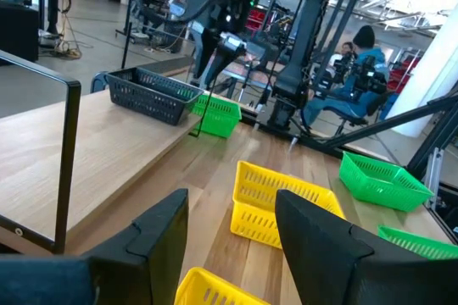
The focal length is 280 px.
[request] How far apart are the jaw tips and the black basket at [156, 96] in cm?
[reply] approx. 40.9 centimeters
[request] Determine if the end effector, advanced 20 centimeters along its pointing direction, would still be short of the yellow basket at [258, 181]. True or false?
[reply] true
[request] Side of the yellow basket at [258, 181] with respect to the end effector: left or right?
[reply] right
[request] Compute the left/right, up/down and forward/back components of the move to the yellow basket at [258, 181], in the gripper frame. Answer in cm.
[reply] right 6.0 centimeters, then down 13.1 centimeters, then forward 29.5 centimeters
